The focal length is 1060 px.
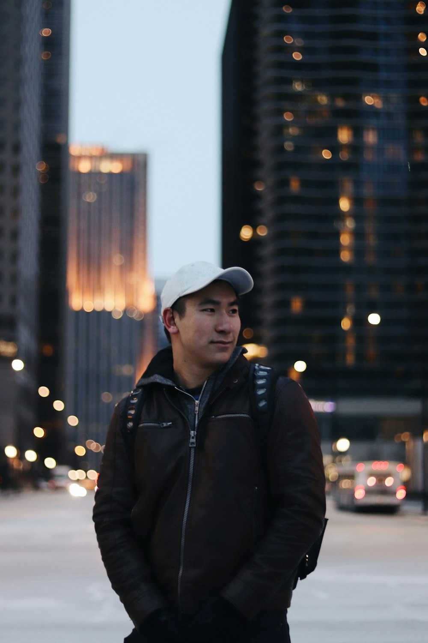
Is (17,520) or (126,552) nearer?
(126,552)

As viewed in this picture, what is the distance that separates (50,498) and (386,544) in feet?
177

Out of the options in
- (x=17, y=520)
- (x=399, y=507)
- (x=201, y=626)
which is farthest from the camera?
(x=399, y=507)

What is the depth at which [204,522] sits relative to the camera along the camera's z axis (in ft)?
11.4

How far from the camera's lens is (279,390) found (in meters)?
3.64

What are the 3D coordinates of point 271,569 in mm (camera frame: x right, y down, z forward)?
(185, 797, 3422)

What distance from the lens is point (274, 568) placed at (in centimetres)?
343

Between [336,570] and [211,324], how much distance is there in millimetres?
13701

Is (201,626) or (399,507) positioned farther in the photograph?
(399,507)

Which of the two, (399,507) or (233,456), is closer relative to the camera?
(233,456)

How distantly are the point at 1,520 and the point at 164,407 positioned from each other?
33.0 m

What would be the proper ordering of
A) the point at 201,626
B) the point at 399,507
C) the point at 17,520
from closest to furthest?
the point at 201,626, the point at 17,520, the point at 399,507

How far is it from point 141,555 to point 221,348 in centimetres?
77

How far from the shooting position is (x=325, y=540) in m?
24.4

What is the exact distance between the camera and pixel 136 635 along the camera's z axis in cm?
365

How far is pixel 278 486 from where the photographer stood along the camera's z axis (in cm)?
357

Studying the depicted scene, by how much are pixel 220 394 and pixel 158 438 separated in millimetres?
263

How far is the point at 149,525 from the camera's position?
369cm

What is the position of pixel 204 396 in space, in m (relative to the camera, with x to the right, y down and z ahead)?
(-0.03, 0.26, 3.70)

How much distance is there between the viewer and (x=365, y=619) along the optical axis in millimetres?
11039

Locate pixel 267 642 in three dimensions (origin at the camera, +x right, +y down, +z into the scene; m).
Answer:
(0.18, 1.07, 3.55)

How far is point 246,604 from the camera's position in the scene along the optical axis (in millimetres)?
3367

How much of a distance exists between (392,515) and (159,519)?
38.6 meters
